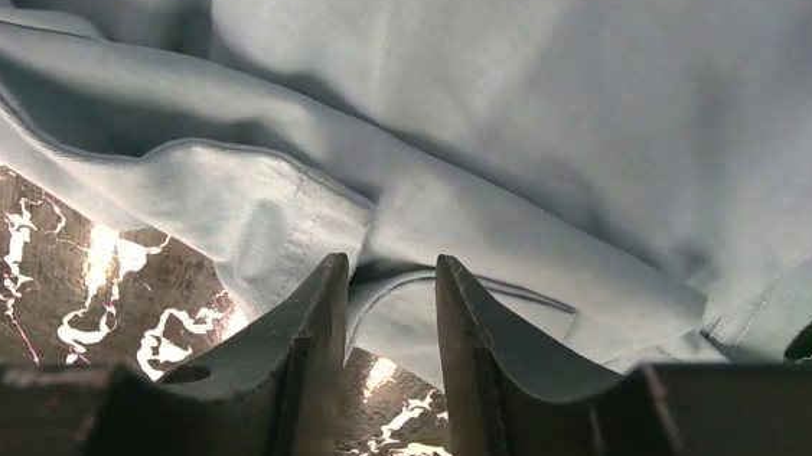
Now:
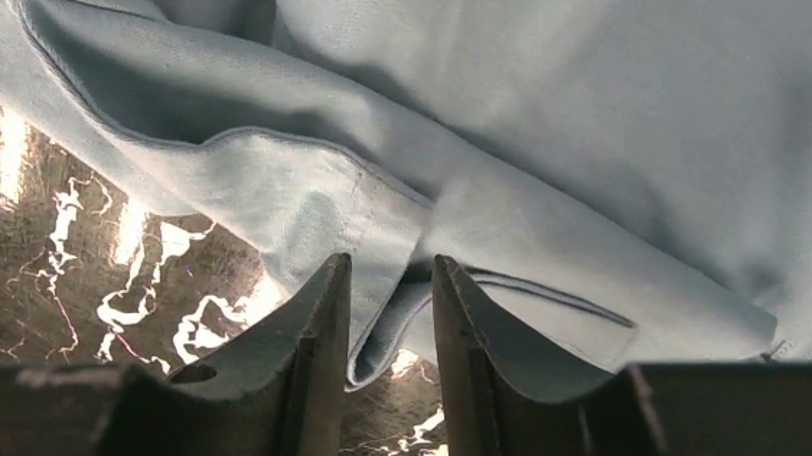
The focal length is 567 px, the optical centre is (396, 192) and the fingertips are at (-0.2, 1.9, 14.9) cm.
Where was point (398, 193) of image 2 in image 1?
[339, 196]
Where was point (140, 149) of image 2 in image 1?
[82, 165]
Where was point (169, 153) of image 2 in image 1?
[110, 167]
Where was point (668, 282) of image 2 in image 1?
[605, 267]
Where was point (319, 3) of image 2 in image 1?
[252, 16]
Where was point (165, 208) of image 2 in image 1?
[116, 223]
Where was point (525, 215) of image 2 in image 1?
[466, 211]
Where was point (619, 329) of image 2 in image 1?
[562, 316]
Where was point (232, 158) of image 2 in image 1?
[175, 169]
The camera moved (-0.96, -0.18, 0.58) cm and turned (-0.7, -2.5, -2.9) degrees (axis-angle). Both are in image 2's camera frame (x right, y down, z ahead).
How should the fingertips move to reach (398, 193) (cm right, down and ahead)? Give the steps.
In image 1: (339, 196)
Lens distortion: small
With the camera's turn undone = (339, 196) rotated by (0.7, 2.5, 2.9) degrees = (364, 187)
Shift in x = 364 - 398 = -34 px
Pixels from centre = 364 - 396 = -32 px
Depth = (focal length * move right - pixels from centre * move ahead) / shift = (567 * (-0.96) - (-32) * 0.58) / (-34) = (-544.32 - (-18.56)) / (-34) = -525.76 / (-34) = 15.5 cm
Right of the camera = (x - centre x) * depth / focal length = (398 - 396) * 15.5 / 567 = 0.1 cm
Down from the camera = (y - centre y) * depth / focal length = (193 - 192) * 15.5 / 567 = 0.0 cm
From the fingertips = (right, down, depth) - fingertips = (0.1, 0.0, 15.5) - (-0.2, 1.9, 14.9) = (0.3, -1.9, 0.6) cm
Would closing now pinch that exact spot? no
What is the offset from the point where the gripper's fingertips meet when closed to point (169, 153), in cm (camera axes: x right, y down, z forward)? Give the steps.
In image 1: (110, 167)
Lens distortion: small
With the camera's turn undone = (110, 167) rotated by (0.7, 2.5, 2.9) degrees = (142, 147)
Shift in x = 142 - 169 = -27 px
Pixels from centre = 142 - 396 = -254 px
Depth = (focal length * move right - pixels from centre * move ahead) / shift = (567 * (-0.96) - (-254) * 0.58) / (-27) = (-544.32 - (-147.32)) / (-27) = -397 / (-27) = 14.7 cm
Right of the camera = (x - centre x) * depth / focal length = (169 - 396) * 14.7 / 567 = -5.9 cm
Down from the camera = (y - centre y) * depth / focal length = (153 - 192) * 14.7 / 567 = -1.0 cm
From the fingertips = (right, down, depth) - fingertips = (-5.9, -1.0, 14.7) - (-0.2, 1.9, 14.9) = (-5.7, -2.9, -0.2) cm
Would closing now pinch that exact spot? no
